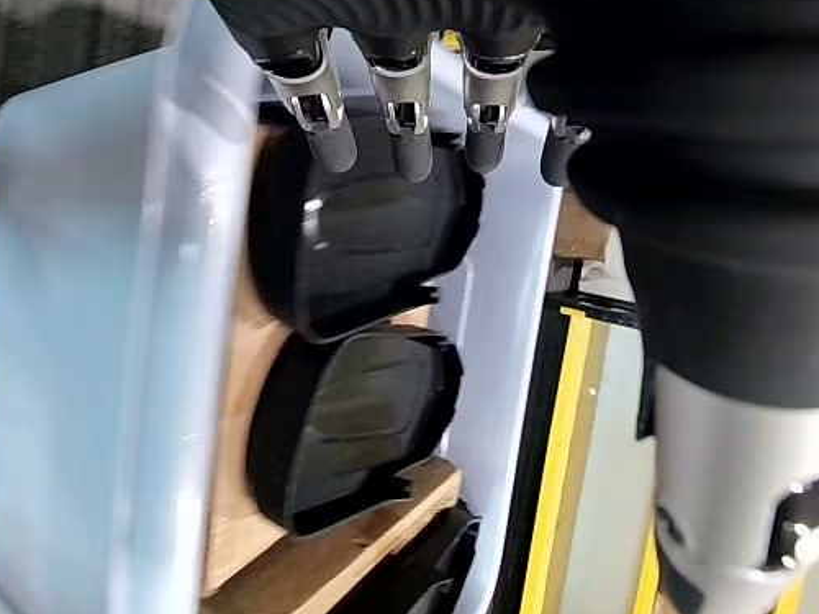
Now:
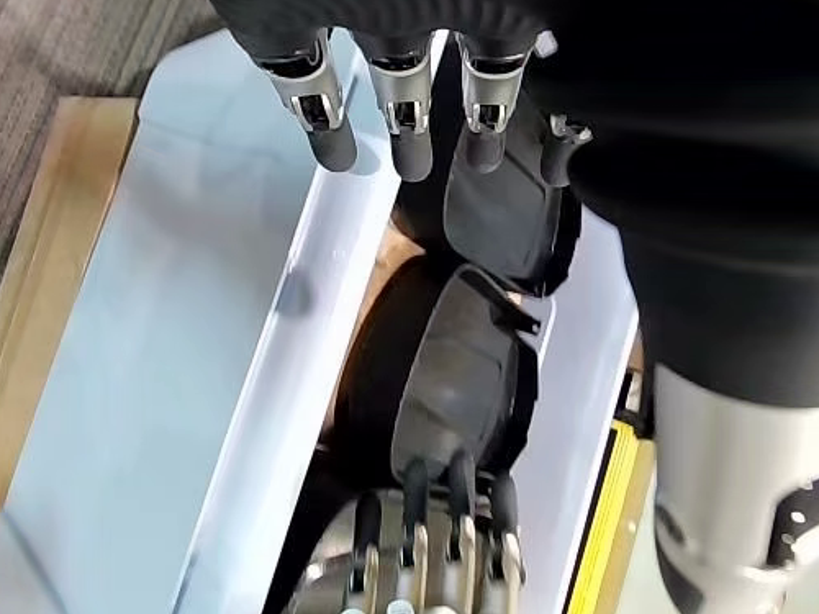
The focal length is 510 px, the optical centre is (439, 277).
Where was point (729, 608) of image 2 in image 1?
on the gripper
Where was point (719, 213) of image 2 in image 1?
on the gripper
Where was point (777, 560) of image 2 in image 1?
on the gripper
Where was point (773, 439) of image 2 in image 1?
on the gripper
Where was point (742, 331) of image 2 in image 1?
on the gripper
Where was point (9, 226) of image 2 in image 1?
out of view
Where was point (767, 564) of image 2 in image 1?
on the gripper
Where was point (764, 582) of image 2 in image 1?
on the gripper
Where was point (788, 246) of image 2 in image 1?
on the gripper
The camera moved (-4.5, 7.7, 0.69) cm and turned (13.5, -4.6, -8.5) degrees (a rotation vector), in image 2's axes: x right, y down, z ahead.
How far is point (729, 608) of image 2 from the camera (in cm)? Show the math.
Match in image 1: it moves with the camera, so can't triangulate
Depth by eye ≈ 8.4 cm
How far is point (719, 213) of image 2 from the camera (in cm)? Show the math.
Match in image 1: it moves with the camera, so can't triangulate
Depth by eye ≈ 5.2 cm
